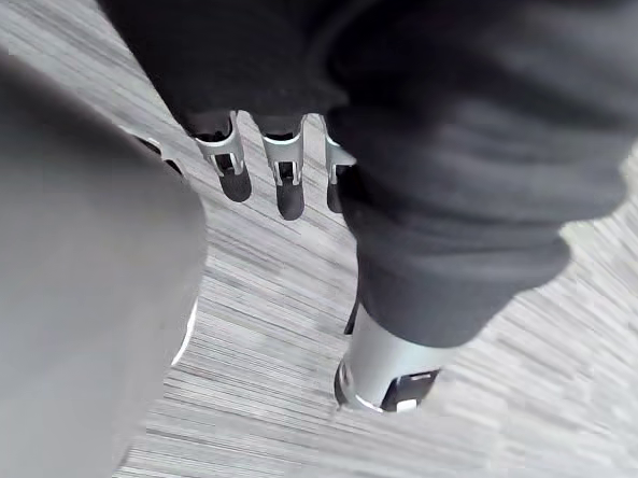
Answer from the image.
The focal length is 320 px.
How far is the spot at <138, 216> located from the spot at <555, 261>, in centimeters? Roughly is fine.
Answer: 16cm
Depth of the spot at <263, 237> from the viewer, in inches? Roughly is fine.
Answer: 22in
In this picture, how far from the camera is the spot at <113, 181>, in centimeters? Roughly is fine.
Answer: 13cm
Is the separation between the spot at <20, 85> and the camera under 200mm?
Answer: yes
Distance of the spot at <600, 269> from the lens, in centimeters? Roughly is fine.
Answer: 95cm
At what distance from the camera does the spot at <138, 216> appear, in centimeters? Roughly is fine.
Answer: 15cm
